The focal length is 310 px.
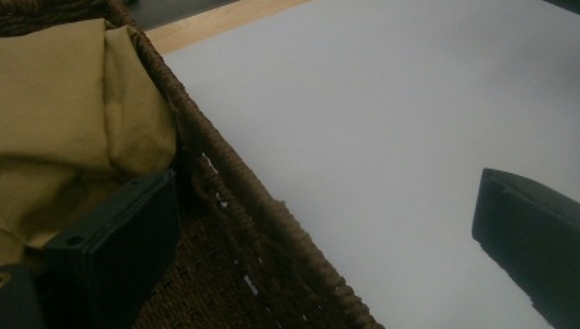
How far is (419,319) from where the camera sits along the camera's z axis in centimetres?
21.2

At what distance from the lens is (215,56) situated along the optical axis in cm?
38.0

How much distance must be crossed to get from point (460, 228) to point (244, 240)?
0.181m

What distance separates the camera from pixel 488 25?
45.3 cm

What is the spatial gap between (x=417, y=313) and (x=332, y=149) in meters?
0.153

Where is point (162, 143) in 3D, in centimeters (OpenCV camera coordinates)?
(-7.8, -1.3, 19.2)

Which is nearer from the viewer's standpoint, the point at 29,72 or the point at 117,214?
the point at 117,214

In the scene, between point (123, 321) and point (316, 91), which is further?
point (316, 91)

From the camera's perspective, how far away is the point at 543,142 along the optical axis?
1.040ft

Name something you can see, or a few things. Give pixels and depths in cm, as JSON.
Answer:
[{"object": "mustard-yellow cloth", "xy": [52, 124], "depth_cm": 17.4}, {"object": "white table sheet", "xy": [390, 119], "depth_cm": 32.8}]

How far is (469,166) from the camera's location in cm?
29.4

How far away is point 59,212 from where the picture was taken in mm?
187

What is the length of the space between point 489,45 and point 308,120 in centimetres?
29.7

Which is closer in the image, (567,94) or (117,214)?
(117,214)

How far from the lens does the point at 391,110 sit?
33.6cm

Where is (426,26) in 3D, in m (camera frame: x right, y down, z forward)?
(0.196, -0.198, 0.443)

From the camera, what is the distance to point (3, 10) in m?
0.212

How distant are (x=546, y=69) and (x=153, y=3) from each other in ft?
5.896
